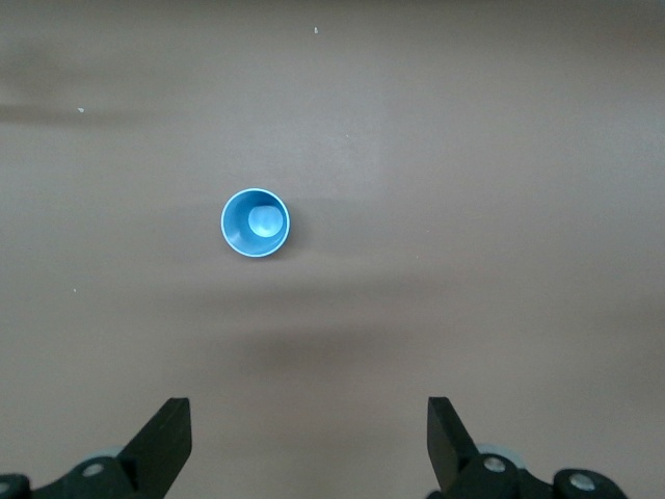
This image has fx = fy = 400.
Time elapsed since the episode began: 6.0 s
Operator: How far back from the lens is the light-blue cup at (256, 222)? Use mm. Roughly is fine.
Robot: 554mm
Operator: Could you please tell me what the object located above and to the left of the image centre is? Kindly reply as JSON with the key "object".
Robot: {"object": "blue cup"}
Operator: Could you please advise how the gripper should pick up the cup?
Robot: Gently pinch it by opposite sides
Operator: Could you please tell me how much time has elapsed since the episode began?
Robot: 6.0 s
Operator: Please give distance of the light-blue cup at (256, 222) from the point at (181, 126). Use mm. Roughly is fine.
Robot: 163mm
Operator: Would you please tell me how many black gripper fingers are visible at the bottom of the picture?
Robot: Two gripper fingers
